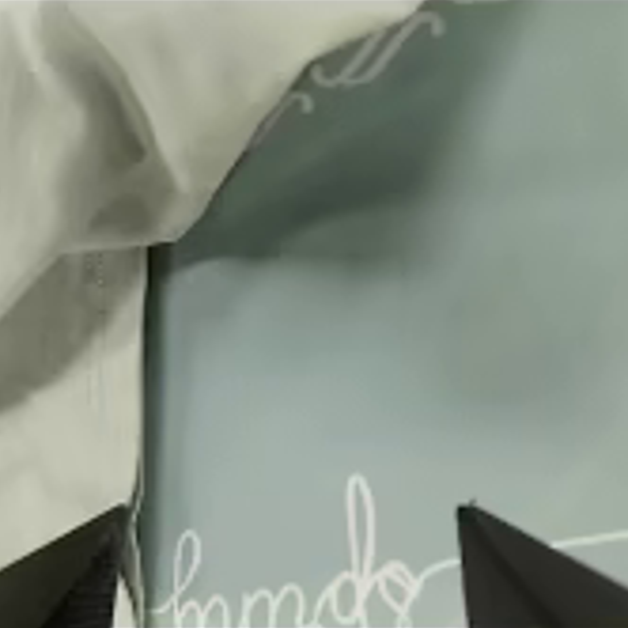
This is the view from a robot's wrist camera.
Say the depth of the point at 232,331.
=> 0.237m
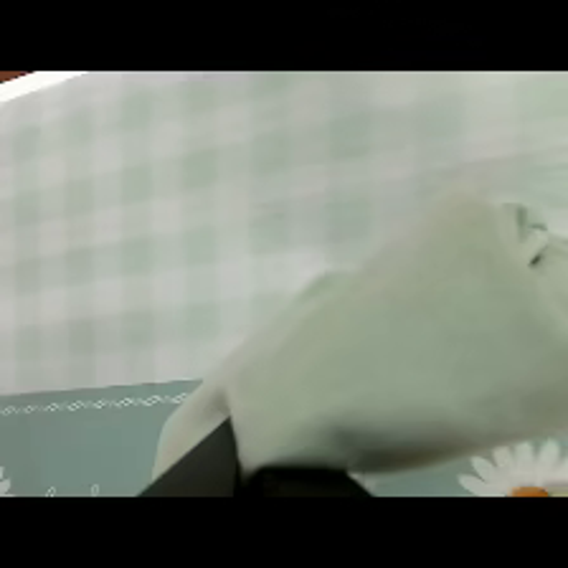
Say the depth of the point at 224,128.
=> 0.610m
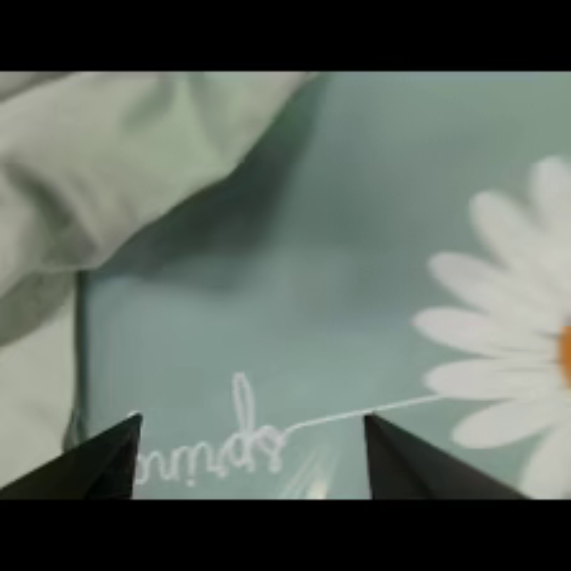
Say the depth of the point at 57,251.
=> 0.262m
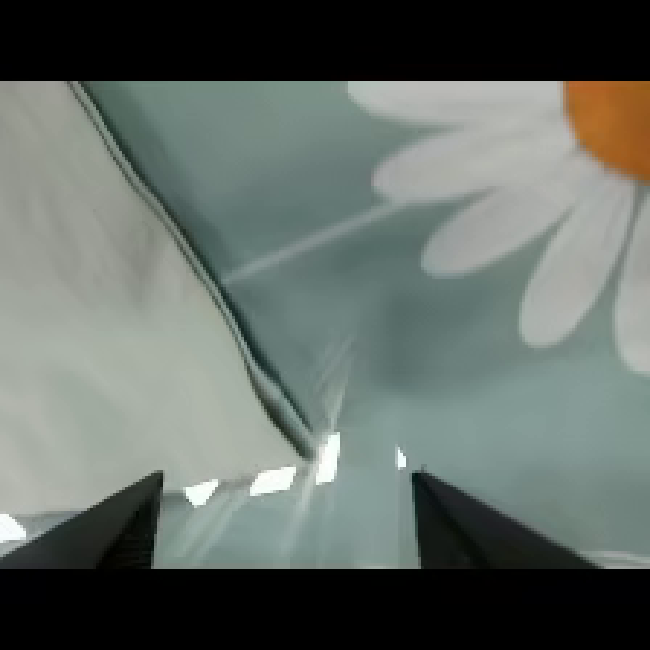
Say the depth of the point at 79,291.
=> 0.218m
